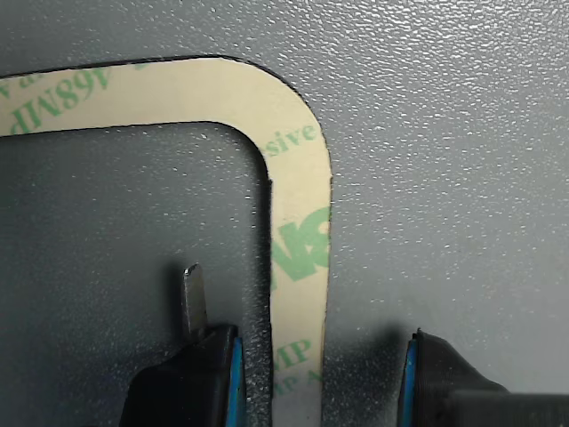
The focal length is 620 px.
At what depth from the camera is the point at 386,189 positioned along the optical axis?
0.117 metres

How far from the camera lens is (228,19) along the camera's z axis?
10.0 centimetres

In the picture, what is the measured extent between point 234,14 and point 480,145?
54 mm

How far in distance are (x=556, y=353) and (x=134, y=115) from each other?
114 mm

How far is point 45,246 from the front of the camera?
11.5 centimetres

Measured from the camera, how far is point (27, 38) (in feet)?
0.318

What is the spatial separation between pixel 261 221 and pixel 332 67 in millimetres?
32

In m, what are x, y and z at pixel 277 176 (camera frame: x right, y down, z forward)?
(-0.003, -0.009, 0.110)

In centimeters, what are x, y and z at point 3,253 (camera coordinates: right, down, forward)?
(-6.1, 0.5, 11.4)

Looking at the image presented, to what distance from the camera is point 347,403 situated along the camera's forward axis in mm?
138

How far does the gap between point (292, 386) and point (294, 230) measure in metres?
0.038

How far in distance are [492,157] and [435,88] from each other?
19mm

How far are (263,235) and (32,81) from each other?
0.177 ft

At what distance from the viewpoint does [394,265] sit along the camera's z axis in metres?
0.124

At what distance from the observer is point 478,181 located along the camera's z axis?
0.388ft

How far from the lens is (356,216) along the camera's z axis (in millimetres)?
119

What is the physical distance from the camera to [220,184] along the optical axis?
11.4cm

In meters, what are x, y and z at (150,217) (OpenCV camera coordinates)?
(-0.027, -0.002, 0.115)
